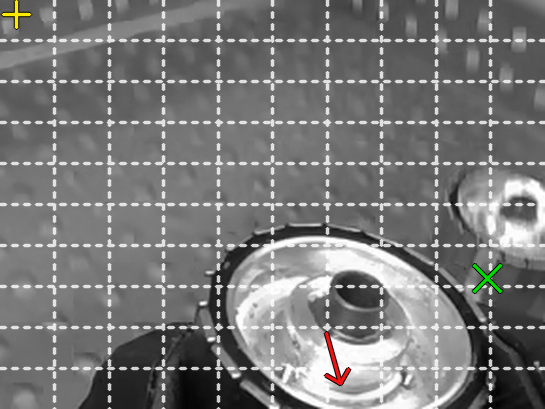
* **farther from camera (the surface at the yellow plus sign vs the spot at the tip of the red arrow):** the surface at the yellow plus sign
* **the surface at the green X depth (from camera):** 192 millimetres
